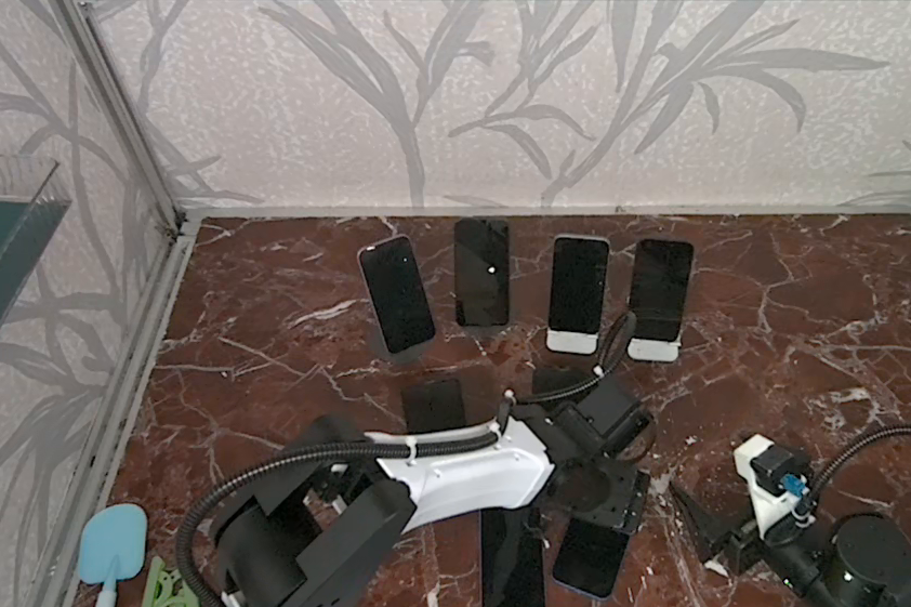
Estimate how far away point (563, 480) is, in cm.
68.1
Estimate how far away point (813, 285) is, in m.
1.170
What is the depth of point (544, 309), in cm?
106.0
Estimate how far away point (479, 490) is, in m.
0.604
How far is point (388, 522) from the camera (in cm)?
48.7
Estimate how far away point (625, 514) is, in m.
0.820
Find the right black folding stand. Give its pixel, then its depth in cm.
(577, 381), 75.9 cm
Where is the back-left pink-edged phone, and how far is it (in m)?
(401, 308), 1.021 m
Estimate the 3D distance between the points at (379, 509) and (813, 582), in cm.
41.7
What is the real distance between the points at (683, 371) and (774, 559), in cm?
36.7
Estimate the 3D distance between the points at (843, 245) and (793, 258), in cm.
8.8
